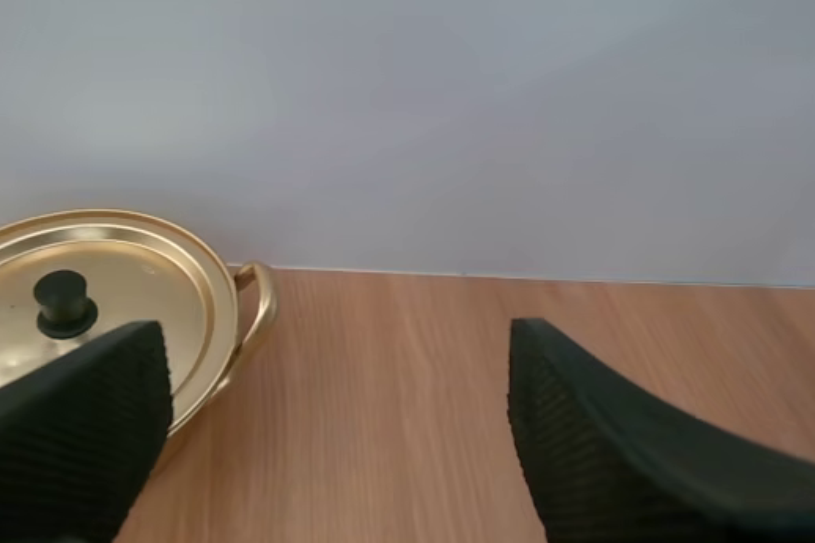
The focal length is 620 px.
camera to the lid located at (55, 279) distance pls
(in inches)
12.1 in
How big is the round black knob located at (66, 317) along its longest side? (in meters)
0.034 m
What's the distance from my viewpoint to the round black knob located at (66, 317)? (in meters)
0.309 m
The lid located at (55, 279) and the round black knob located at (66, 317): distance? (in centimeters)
2.0 cm
